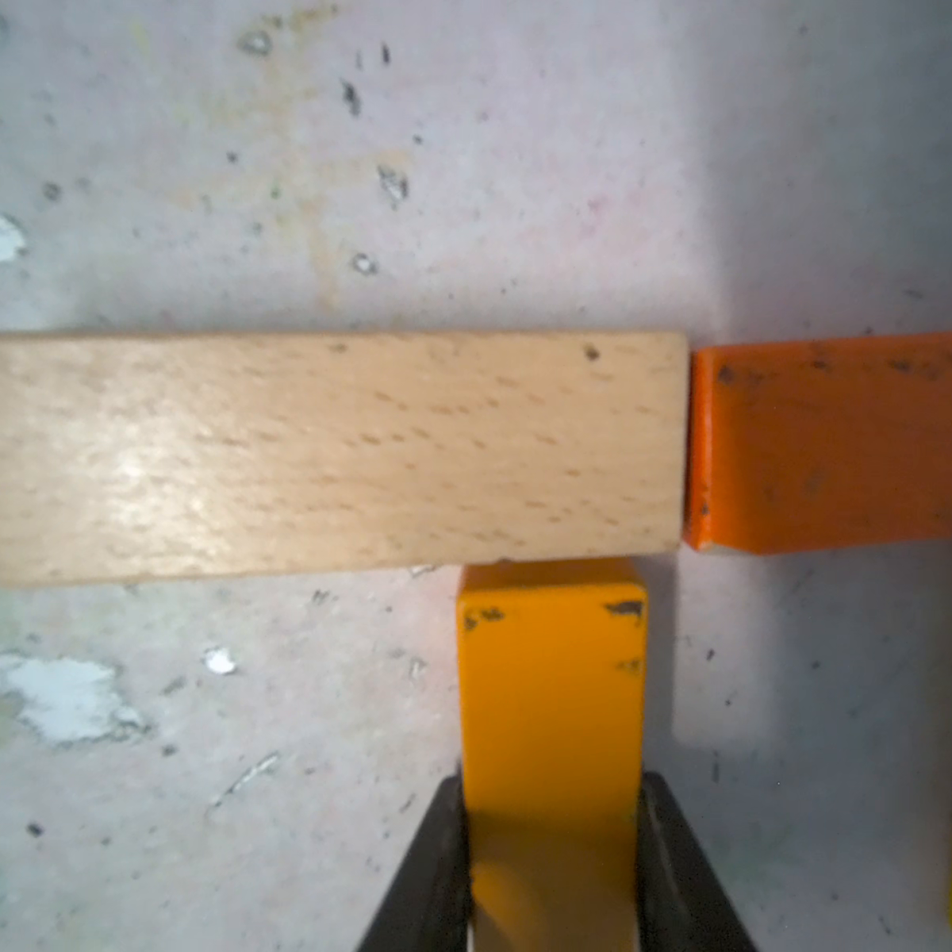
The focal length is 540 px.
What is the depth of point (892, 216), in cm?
8.8
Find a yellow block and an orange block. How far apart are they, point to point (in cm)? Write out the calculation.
Yellow block: pixel (550, 619), depth ≈ 7.6 cm
Orange block: pixel (857, 441), depth ≈ 7.9 cm
Difference across the image ≈ 5.1 cm
Depth difference = 7.9 − 7.6 = 0.3 cm
Total distance = √(difference across the image² + depth difference²) = √(5.1² + 0.3²) = 5.1 cm
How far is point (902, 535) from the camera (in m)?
0.08
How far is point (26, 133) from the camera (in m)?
0.07
